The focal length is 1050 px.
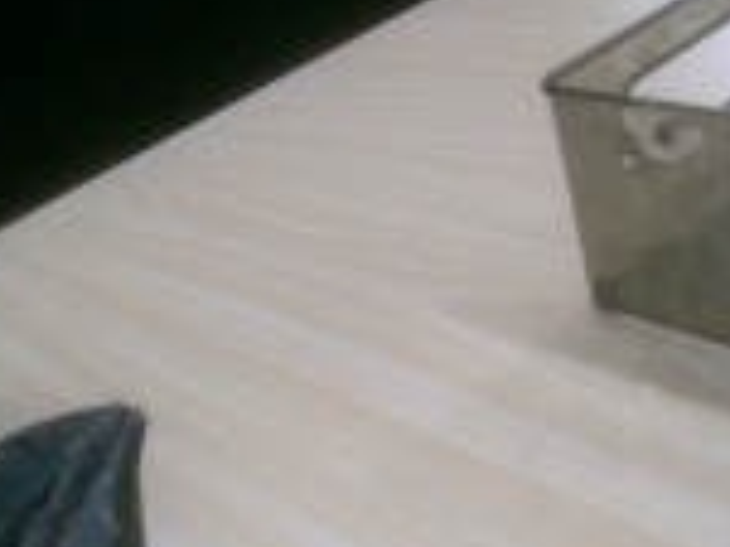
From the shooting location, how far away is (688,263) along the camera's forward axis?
0.295m

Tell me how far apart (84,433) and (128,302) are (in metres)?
0.360

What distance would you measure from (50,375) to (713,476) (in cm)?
25.6

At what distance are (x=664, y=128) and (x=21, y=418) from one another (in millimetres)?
248

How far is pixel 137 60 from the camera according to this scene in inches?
55.77

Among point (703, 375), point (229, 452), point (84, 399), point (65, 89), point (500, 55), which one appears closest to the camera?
point (703, 375)

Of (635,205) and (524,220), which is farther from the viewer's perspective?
(524,220)

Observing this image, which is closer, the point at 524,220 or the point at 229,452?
the point at 229,452

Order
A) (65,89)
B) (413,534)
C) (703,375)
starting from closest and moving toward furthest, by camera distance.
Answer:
(413,534)
(703,375)
(65,89)

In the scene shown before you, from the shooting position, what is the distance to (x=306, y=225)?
1.508 feet

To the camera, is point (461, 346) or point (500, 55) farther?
point (500, 55)

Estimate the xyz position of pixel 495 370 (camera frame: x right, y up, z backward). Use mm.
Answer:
(42, -31, -329)

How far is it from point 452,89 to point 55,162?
90.9 cm

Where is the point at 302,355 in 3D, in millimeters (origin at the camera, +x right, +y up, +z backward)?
(-21, -29, -369)

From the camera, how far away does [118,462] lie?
0.090 metres

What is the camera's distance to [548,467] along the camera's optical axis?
0.282 metres

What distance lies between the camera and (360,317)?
1.246 feet

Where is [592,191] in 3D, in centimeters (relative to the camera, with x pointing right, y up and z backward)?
(6.8, 2.4, -31.3)

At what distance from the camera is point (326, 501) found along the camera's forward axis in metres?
0.296

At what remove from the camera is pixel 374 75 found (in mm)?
607

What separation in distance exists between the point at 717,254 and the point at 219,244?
0.243 meters

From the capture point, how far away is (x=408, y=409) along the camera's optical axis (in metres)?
0.323

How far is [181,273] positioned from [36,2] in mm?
963
